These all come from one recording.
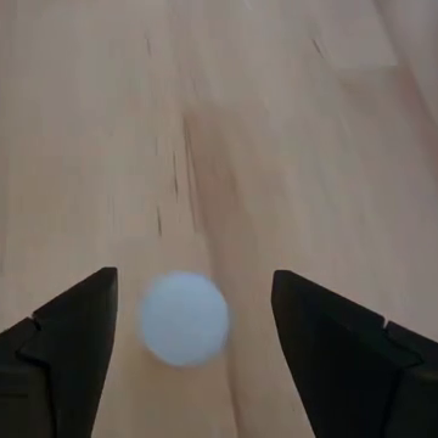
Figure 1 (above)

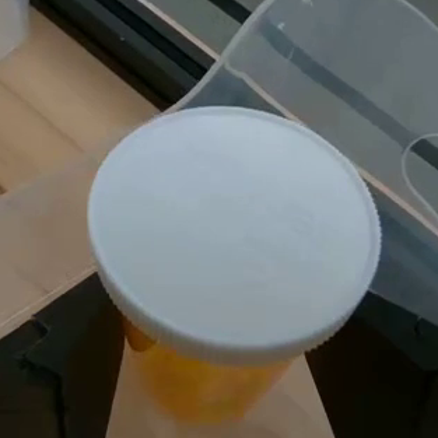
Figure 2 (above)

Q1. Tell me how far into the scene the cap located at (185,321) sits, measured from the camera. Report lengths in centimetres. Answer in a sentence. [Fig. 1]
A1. It's roughly 11.3 centimeters from the lens.

